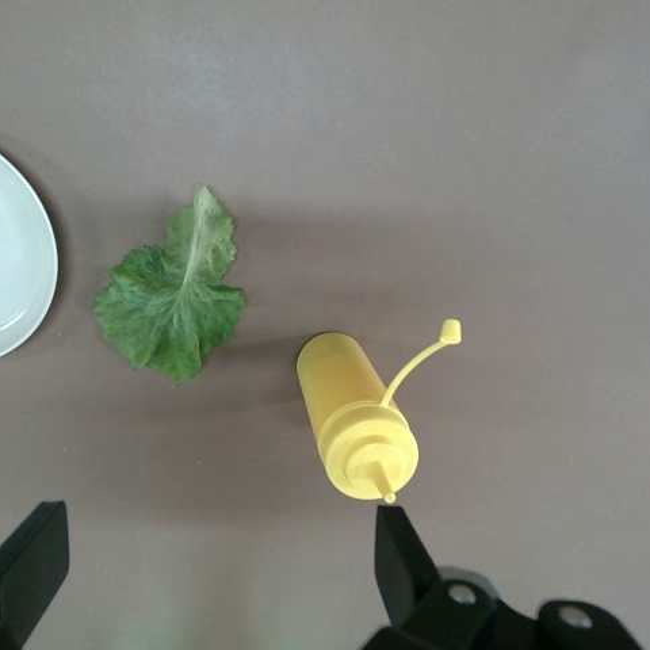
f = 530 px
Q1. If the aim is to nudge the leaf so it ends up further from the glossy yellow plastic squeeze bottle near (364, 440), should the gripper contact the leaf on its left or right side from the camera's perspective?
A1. right

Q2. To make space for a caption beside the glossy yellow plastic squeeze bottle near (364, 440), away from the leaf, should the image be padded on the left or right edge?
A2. right

